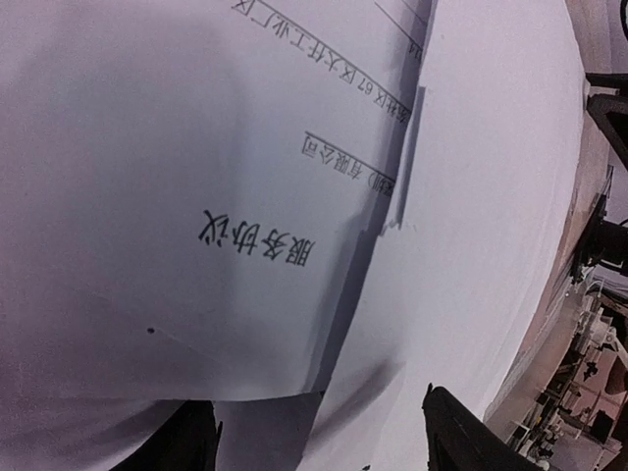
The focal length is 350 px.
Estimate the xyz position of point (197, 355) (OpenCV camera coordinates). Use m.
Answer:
(-0.022, 0.023, 0.061)

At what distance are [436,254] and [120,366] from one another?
0.295ft

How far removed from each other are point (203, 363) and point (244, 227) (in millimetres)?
28

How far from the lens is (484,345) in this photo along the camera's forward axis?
0.17m

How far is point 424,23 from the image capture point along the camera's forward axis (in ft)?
0.25

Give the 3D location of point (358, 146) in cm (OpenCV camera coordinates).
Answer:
(0.9, -1.9, 7.2)

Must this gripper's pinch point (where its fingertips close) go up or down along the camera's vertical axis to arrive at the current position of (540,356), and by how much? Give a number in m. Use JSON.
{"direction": "down", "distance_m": 0.135}

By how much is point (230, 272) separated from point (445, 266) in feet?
0.25

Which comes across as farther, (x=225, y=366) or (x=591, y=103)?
(x=591, y=103)

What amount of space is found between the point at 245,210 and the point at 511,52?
119mm

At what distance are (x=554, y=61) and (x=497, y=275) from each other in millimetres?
124

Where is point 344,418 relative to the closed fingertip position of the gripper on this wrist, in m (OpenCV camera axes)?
(0.008, 0.008, 0.007)

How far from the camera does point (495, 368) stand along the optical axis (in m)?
0.20

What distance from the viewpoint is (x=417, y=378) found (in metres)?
0.12

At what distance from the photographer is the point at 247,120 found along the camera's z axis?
2.20 inches

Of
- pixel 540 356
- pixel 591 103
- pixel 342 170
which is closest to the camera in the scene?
pixel 342 170

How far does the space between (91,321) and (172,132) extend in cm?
3.3

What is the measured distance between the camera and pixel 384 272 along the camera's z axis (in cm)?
8.8

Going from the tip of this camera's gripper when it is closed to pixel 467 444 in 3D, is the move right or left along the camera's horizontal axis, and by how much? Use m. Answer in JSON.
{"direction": "right", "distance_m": 0.032}

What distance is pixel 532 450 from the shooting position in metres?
2.59

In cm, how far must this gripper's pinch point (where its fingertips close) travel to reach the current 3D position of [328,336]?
2.9

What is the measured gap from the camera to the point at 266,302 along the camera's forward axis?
0.224 ft

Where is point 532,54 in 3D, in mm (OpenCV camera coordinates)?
(98, -82, 120)

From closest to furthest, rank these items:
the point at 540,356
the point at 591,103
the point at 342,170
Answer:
the point at 342,170
the point at 591,103
the point at 540,356

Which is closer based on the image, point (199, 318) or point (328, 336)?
point (199, 318)

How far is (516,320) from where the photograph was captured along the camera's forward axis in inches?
7.90
